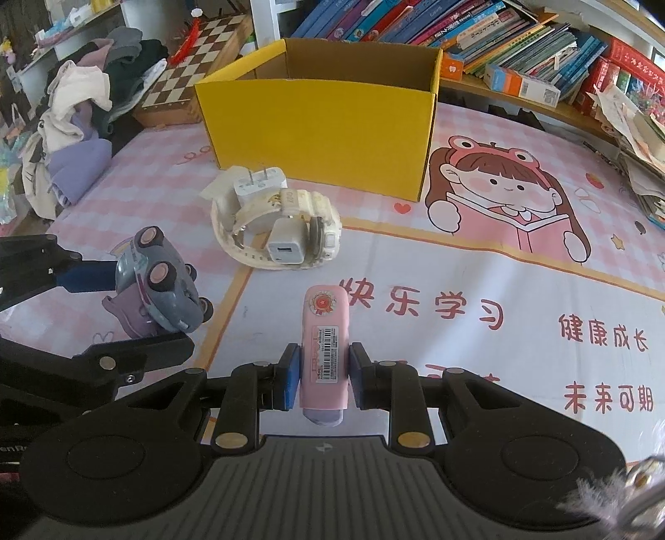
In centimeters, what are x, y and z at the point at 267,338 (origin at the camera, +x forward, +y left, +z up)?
(22.3, 4.0, -4.5)

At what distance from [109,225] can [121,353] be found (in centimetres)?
29.4

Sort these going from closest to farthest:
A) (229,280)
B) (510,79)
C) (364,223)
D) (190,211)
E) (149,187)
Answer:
(229,280), (364,223), (190,211), (149,187), (510,79)

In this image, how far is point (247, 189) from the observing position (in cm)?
24.8

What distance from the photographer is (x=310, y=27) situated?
0.473 meters

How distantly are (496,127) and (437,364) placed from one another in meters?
0.413

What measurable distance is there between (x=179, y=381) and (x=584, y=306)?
0.319 metres

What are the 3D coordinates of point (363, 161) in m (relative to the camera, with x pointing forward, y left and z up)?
(0.281, -0.039, 0.110)

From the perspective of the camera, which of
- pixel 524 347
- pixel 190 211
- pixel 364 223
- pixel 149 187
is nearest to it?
pixel 524 347

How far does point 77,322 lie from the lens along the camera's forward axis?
239mm

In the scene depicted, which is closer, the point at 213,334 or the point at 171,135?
the point at 213,334

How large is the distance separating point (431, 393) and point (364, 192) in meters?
0.253

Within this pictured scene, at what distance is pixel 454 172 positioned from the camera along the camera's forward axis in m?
0.328

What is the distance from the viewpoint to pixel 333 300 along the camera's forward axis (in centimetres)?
15.4

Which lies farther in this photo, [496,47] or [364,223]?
[496,47]

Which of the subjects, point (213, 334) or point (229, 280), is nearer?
point (213, 334)

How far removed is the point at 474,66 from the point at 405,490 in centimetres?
64.6

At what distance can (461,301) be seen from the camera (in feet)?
0.753

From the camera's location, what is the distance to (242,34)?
461mm

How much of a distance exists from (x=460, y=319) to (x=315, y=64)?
412mm

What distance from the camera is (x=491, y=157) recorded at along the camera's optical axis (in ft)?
1.142

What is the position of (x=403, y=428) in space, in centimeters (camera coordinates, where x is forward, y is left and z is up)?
(6.0, -1.8, -3.3)

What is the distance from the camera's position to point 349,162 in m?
0.287
